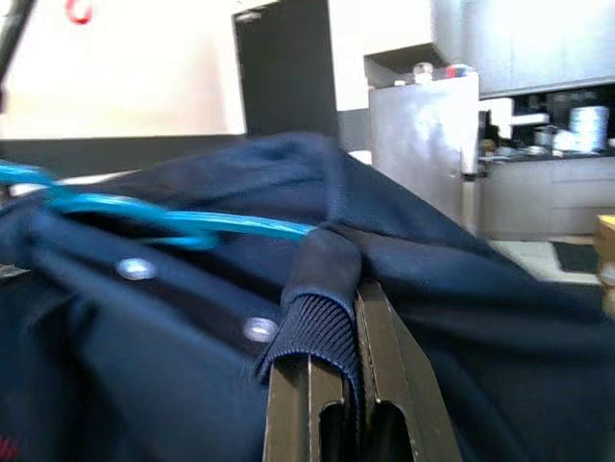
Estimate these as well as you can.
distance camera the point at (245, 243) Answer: 0.12 metres
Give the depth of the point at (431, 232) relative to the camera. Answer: 0.12 metres
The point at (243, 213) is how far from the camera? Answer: 0.12 metres
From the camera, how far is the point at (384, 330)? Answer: 0.07 metres
